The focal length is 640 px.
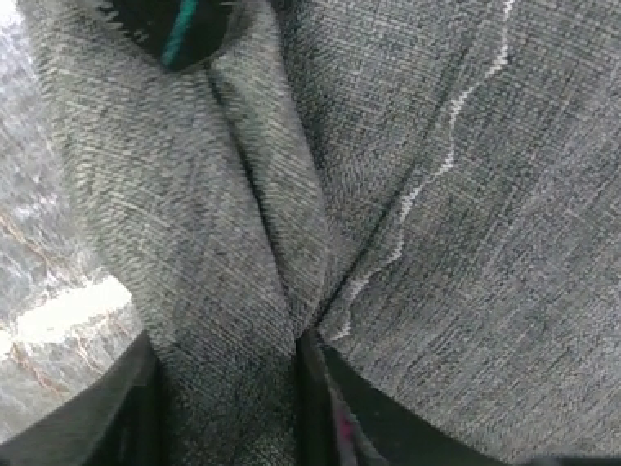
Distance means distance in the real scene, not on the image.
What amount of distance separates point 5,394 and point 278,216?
3.41 inches

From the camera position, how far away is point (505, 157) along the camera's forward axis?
143 mm

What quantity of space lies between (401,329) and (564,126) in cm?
5.6

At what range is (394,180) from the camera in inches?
5.61

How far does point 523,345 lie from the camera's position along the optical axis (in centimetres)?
15.6

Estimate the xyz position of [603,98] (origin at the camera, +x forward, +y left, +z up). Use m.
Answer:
(0.142, -0.061, 0.028)

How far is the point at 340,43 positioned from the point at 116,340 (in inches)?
3.43

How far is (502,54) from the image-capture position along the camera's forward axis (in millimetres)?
138

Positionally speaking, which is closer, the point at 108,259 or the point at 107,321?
the point at 108,259

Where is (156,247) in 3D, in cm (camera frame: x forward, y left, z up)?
(12.1, 3.0, -0.3)

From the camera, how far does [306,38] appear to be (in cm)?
13.7

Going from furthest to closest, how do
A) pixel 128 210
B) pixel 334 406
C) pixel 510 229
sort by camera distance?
pixel 510 229 → pixel 128 210 → pixel 334 406

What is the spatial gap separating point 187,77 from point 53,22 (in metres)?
0.03

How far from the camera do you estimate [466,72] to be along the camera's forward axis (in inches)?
5.45

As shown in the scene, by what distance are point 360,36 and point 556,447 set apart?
0.11 m

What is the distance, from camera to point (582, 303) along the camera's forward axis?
15.5 cm

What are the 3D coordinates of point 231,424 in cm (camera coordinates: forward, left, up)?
(12.4, 1.6, -3.8)

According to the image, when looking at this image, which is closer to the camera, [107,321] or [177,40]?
[177,40]

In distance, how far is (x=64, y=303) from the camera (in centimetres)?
15.0

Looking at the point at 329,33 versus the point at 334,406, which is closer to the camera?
the point at 334,406

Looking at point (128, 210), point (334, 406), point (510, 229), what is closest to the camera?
point (334, 406)

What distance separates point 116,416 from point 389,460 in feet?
0.13

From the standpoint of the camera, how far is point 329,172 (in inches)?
5.55
